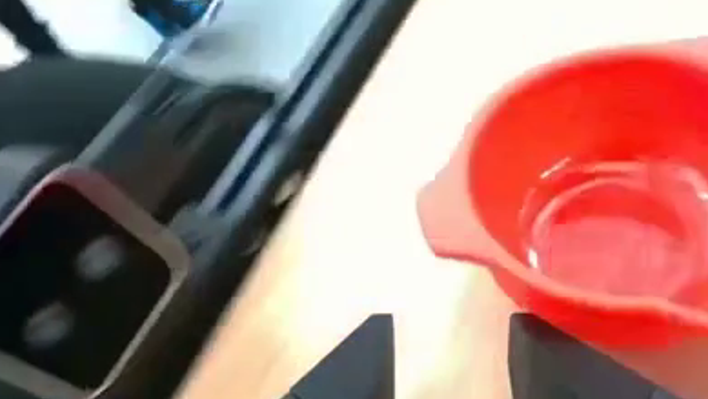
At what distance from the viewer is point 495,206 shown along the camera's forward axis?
0.110 metres

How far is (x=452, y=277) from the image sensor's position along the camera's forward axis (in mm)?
134

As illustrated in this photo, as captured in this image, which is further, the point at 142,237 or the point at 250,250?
the point at 250,250

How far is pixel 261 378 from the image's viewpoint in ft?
0.460

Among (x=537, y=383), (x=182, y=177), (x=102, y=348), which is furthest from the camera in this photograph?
(x=182, y=177)

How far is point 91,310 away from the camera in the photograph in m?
0.136

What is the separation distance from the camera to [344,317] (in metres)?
0.140

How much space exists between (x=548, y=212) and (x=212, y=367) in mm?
91

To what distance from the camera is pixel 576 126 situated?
0.115 m

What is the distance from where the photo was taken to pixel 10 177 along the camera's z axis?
5.06 inches

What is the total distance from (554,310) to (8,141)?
38.1 cm

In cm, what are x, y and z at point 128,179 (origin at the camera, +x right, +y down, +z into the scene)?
(-5.5, -0.5, 14.9)

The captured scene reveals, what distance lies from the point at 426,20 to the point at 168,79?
86 mm

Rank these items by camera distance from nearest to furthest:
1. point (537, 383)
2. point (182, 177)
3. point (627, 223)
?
point (537, 383) → point (627, 223) → point (182, 177)

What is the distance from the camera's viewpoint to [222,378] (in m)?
0.145

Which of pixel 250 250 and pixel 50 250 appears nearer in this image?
pixel 50 250

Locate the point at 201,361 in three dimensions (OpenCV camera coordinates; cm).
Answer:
(-3.9, 4.2, 15.2)

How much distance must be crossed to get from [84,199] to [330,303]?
0.060 metres

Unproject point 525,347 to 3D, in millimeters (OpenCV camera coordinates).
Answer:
(29, 25, 95)

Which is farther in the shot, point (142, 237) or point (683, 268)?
point (142, 237)

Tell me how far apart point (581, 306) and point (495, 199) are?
0.094ft

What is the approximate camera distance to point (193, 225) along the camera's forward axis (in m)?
0.168
